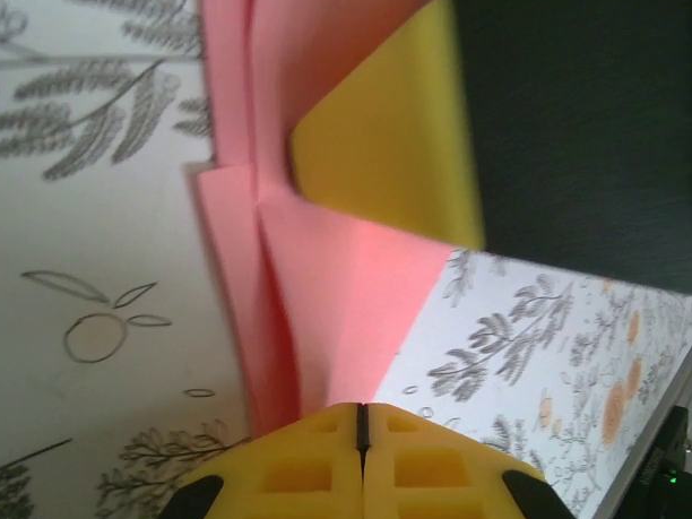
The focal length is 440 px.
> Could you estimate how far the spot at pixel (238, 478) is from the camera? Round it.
Its depth is about 6cm.
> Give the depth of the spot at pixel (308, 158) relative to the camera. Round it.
About 8cm.
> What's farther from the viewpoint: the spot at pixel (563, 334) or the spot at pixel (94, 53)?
The spot at pixel (563, 334) is farther.
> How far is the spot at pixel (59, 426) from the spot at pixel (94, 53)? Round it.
Somewhere around 6cm.
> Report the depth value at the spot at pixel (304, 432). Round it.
About 8cm.
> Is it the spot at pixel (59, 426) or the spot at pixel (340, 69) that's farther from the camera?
I'd go with the spot at pixel (340, 69).
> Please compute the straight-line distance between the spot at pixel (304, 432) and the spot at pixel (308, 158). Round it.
I'd say 5cm.
